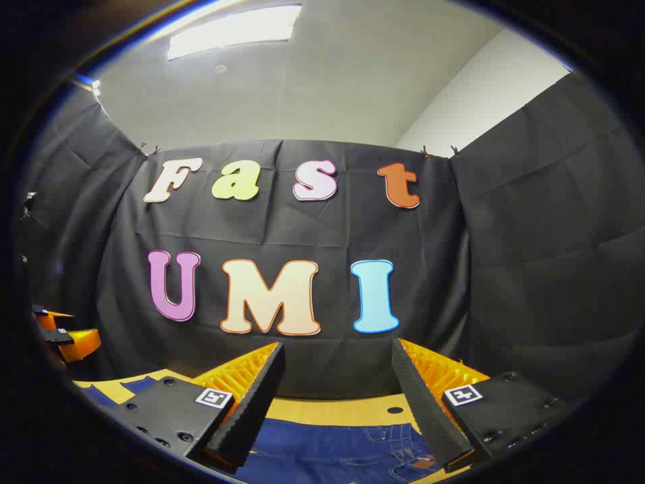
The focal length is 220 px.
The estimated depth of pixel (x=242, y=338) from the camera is 635 mm.
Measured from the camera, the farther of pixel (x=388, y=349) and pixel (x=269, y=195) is pixel (x=269, y=195).
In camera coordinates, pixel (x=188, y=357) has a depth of 566 mm.
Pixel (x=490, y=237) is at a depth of 702 mm.
